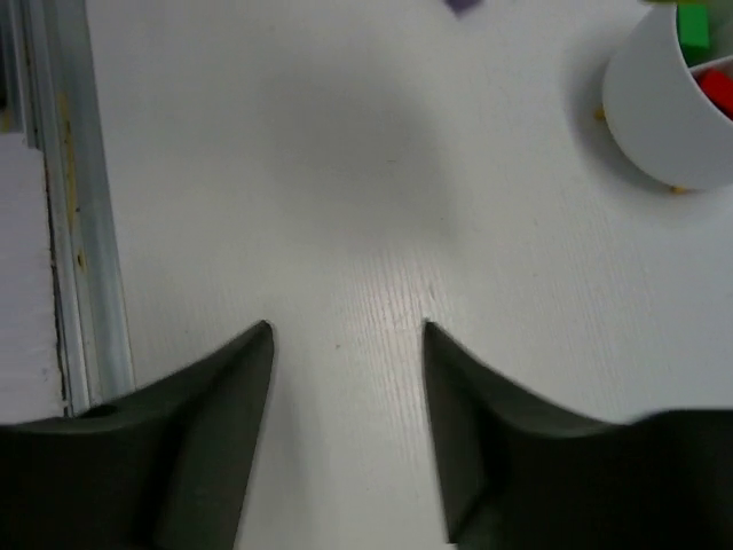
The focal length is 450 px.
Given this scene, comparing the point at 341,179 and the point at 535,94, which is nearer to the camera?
the point at 341,179

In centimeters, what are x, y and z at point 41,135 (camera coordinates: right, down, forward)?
(-23.2, -10.4, 31.6)

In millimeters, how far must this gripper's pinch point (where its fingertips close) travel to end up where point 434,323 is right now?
182

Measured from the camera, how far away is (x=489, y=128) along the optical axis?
14.17 inches

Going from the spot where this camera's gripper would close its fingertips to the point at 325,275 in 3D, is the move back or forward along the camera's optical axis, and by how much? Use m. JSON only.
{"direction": "forward", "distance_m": 0.172}

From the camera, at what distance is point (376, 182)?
339mm

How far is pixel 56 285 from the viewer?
29.6 centimetres

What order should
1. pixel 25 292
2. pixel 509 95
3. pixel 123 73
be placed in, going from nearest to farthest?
pixel 25 292, pixel 123 73, pixel 509 95

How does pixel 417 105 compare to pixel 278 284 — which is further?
pixel 417 105

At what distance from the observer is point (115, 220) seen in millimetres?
309

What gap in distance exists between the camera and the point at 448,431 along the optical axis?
0.350 ft

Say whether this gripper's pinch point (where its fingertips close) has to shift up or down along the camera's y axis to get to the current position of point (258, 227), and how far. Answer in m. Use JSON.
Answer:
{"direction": "up", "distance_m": 0.055}

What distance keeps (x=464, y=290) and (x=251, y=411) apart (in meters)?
0.236

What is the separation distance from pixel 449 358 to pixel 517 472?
5.3 centimetres

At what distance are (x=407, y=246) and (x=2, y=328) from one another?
27.4cm

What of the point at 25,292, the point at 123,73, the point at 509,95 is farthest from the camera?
the point at 509,95

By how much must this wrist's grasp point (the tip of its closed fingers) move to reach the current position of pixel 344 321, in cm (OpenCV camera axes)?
(-1.0, 1.1, 16.8)

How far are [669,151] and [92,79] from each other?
42.6 centimetres

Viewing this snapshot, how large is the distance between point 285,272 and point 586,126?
27.7 centimetres

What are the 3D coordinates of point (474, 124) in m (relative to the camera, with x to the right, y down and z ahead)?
(0.087, -0.126, 0.359)

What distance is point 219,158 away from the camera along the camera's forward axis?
32.7 centimetres

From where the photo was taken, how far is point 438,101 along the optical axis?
358 millimetres

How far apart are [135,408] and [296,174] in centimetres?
27.4

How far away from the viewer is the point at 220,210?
12.60 inches

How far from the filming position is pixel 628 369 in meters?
0.338

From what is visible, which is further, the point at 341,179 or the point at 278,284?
the point at 341,179

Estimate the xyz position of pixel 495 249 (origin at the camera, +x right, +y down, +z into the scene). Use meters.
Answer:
(0.098, -0.025, 0.342)
